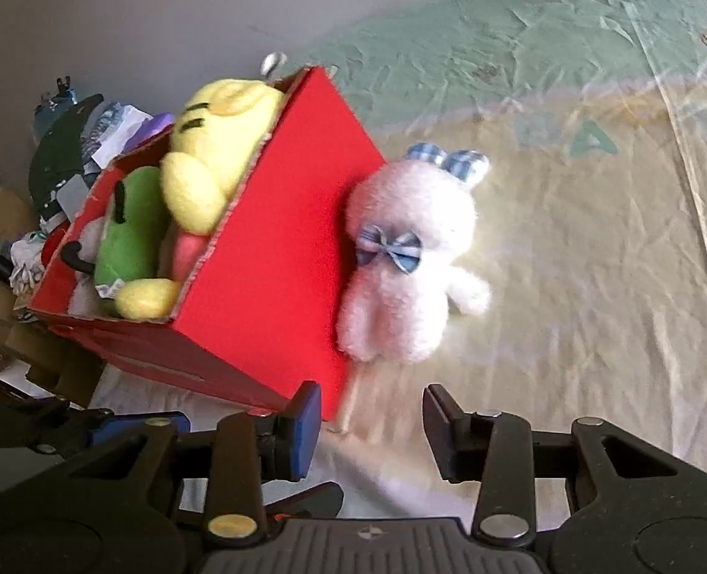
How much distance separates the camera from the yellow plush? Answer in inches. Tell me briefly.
Estimated at 9.1 inches.

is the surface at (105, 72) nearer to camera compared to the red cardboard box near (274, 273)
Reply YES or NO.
NO.

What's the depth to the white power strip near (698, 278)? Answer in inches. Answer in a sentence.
I'd need a view that shows the white power strip, and this one doesn't.

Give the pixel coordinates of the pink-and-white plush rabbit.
(410, 261)

